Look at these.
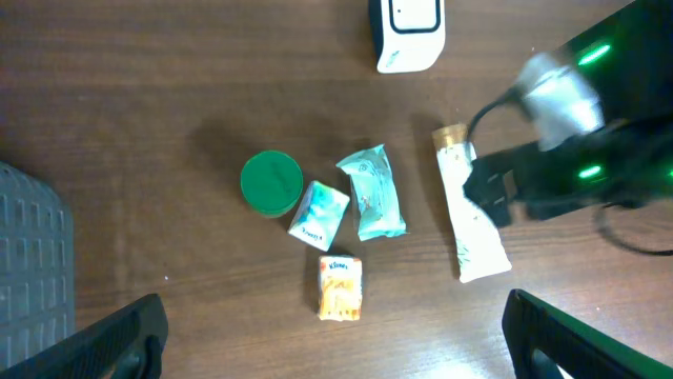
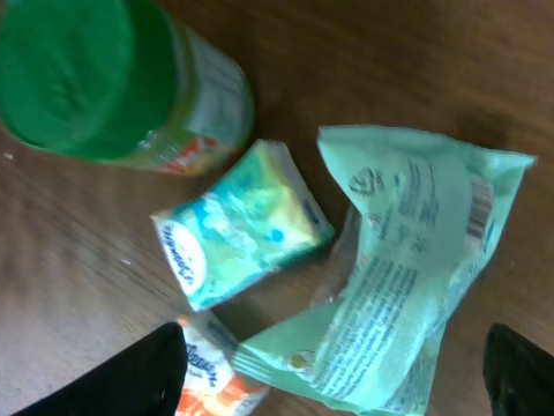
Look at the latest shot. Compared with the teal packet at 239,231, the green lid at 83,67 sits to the left in the photo.
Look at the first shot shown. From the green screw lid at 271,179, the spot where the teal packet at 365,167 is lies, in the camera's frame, 0.10m to the right, 0.02m up and 0.06m forward.
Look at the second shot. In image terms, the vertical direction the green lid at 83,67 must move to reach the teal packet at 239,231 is down.
